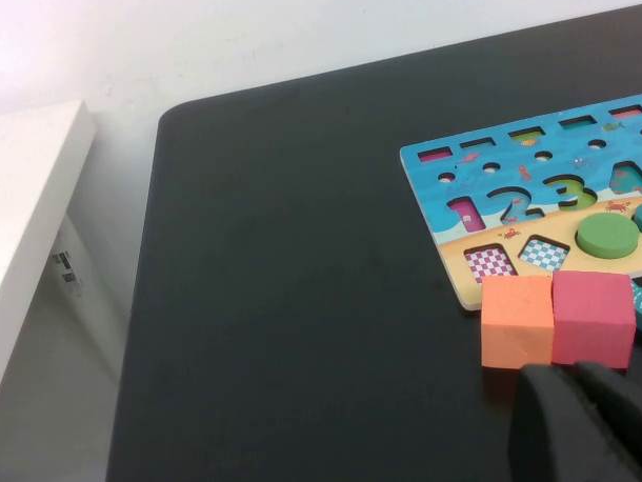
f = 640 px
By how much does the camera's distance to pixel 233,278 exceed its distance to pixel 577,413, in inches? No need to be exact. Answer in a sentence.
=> The difference in camera distance, pixel 233,278 minus pixel 577,413, is 13 inches.
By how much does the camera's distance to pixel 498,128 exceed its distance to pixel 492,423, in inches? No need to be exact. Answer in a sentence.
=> The difference in camera distance, pixel 498,128 minus pixel 492,423, is 8 inches.
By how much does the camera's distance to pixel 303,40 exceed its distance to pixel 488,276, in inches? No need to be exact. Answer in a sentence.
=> The difference in camera distance, pixel 303,40 minus pixel 488,276, is 11 inches.
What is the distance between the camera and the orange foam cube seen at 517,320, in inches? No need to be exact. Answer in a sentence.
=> The distance between the camera and the orange foam cube seen at 517,320 comes out to 12 inches.
